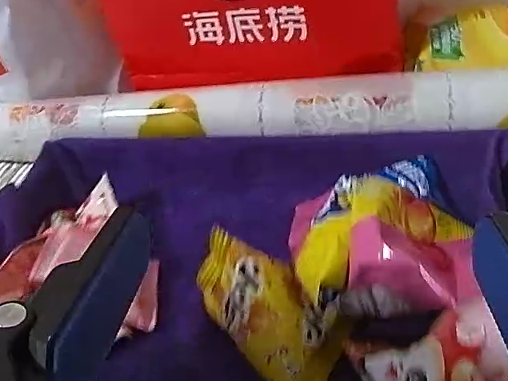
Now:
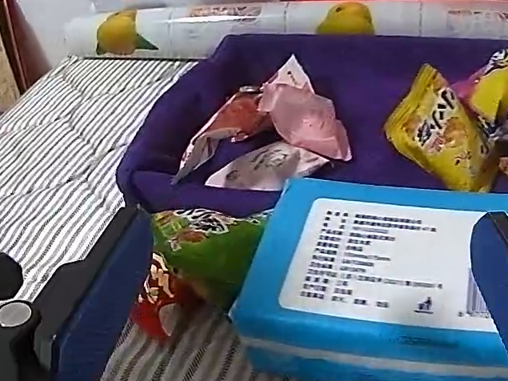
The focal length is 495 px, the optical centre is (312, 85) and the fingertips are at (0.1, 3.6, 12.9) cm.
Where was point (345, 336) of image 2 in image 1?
out of view
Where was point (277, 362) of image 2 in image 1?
out of view
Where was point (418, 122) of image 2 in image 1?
[223, 294]
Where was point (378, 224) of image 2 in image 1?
out of view
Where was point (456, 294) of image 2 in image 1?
out of view
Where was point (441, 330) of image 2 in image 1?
out of view
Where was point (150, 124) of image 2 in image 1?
out of view
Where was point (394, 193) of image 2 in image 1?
out of view
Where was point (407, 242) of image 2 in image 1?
out of view
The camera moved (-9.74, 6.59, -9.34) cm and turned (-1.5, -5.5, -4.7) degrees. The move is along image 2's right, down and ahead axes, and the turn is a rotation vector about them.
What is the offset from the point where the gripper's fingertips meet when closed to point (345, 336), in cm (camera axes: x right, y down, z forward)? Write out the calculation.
Match in image 1: out of view, so can't triangulate
Depth ≈ 17.7 cm
Right of the camera ≈ 1.3 cm
Down from the camera ≈ 9.9 cm
Offset = (right, down, depth) - fingertips = (1.3, 9.9, 17.7) - (0.1, 3.6, 12.9) = (1.2, 6.3, 4.8) cm
Between the fingers? no
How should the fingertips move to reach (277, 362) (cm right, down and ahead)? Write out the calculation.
Match in image 1: out of view, so can't triangulate
Depth ≈ 20.1 cm
Right of the camera ≈ -1.6 cm
Down from the camera ≈ 12.7 cm
Offset = (right, down, depth) - fingertips = (-1.6, 12.7, 20.1) - (0.1, 3.6, 12.9) = (-1.7, 9.1, 7.2) cm
Between the fingers? no
